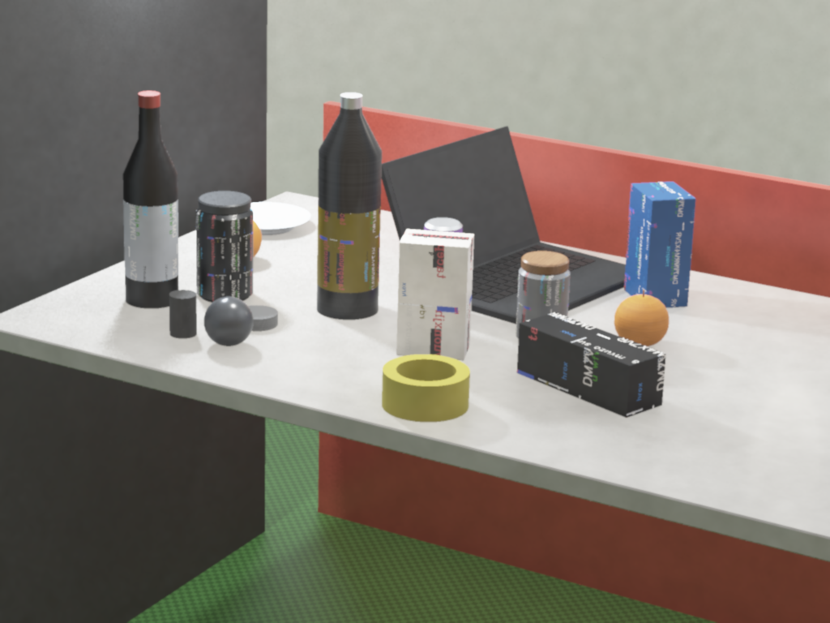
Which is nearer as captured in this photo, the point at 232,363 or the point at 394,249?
the point at 232,363

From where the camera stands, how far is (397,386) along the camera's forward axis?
8.482 ft

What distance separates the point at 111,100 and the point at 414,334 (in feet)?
2.159

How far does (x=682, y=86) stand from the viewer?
5.764 metres

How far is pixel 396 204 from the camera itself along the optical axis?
302.5 centimetres

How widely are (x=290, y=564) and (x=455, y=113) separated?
7.284ft

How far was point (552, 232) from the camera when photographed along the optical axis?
11.260 feet

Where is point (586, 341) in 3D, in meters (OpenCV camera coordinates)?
(0.219, 0.039, 2.668)

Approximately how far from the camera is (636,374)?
2.608m

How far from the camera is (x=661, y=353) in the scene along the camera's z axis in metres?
2.637

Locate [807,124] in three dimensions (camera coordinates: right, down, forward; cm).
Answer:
(110.8, -52.7, 590.6)

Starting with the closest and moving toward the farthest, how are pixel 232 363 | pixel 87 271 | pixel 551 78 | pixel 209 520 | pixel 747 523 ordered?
1. pixel 747 523
2. pixel 232 363
3. pixel 87 271
4. pixel 209 520
5. pixel 551 78

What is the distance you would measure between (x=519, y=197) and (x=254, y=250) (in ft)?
1.386

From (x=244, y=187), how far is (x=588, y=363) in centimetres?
101.4

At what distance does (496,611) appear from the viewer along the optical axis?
3500 millimetres

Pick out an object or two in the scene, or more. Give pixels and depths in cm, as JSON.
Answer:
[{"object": "box", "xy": [434, 294], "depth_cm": 276.6}]

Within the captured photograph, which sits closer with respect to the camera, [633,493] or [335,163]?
[633,493]

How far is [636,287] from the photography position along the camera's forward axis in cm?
303.1
